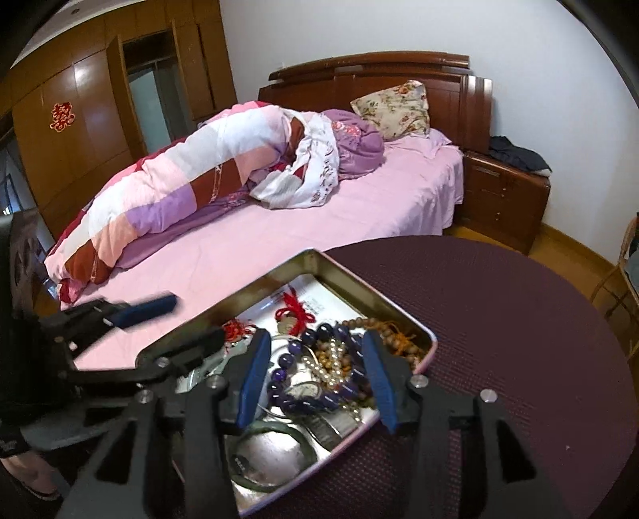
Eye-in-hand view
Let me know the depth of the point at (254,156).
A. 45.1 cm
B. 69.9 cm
B.
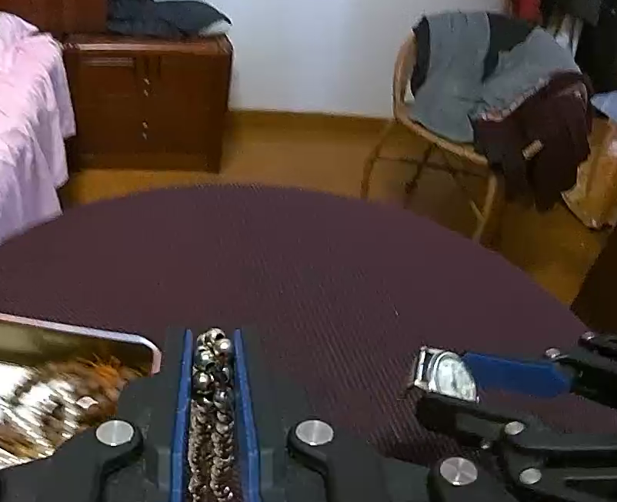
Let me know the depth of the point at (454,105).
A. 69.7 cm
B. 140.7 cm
B.
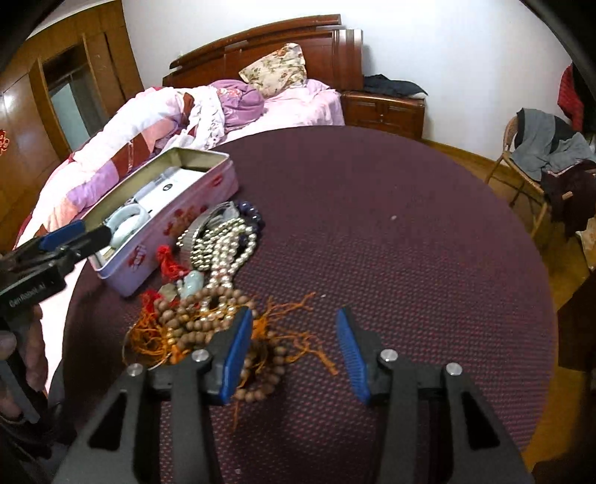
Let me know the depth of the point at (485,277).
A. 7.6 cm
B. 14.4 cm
B.
